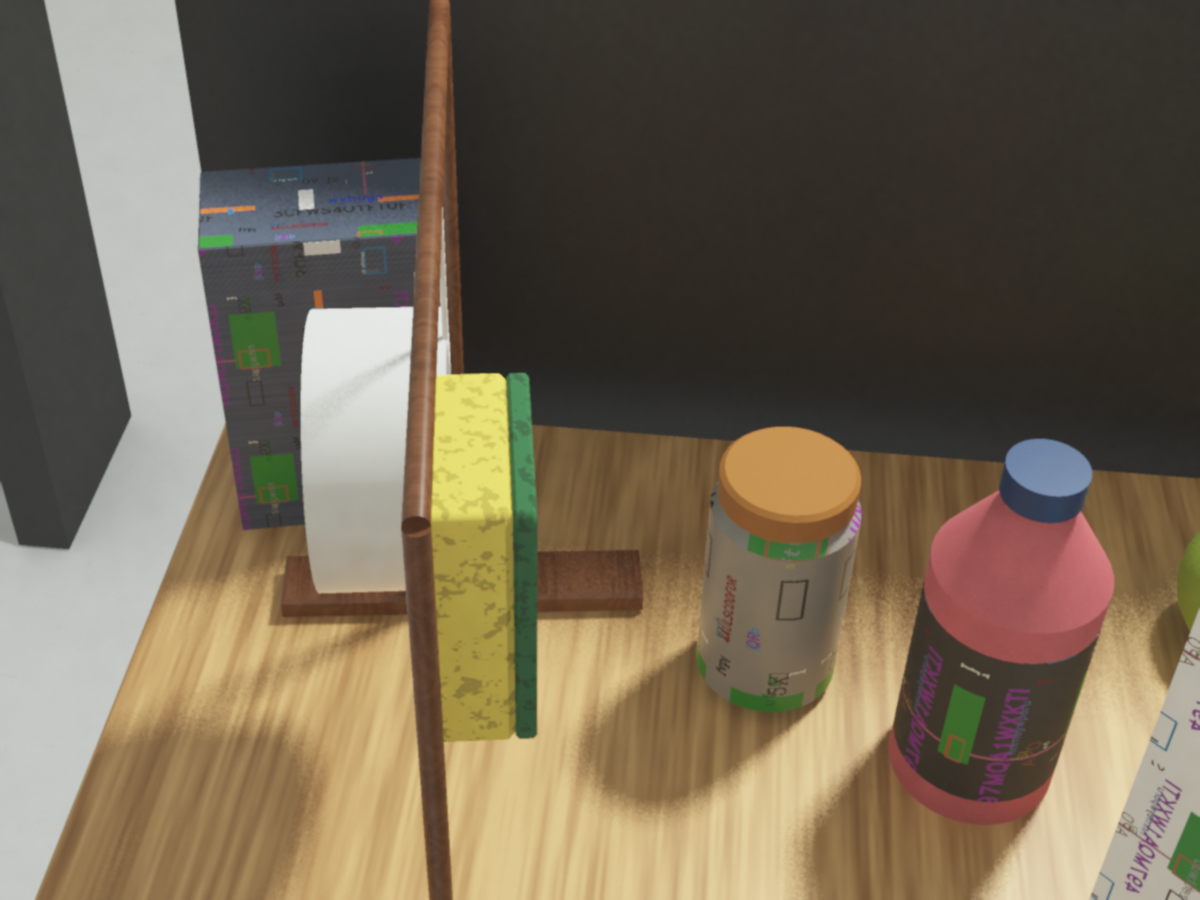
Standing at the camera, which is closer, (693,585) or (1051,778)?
(1051,778)

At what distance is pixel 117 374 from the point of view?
2.012 meters

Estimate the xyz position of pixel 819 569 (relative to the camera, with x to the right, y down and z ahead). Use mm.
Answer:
(85, 46, 656)

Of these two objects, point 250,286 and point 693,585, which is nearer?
point 250,286

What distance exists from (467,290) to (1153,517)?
35.2 cm

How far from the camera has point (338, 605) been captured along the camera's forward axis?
0.746 m

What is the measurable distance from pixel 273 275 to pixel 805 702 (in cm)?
28.5

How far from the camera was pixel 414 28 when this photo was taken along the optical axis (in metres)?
0.750

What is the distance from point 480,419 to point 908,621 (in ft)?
1.220

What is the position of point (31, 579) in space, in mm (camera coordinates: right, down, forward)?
(-629, 143, 1871)

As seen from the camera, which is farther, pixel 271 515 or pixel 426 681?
pixel 271 515

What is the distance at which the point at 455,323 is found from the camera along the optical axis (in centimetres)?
66.0

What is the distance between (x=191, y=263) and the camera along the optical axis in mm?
2322

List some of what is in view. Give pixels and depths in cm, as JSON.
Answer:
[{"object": "jar", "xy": [777, 568], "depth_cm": 65.3}]

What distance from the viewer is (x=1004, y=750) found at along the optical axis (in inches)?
25.41

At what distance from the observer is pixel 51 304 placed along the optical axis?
1790 mm

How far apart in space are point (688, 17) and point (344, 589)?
11.89 inches

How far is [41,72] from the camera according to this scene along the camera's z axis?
5.625 ft
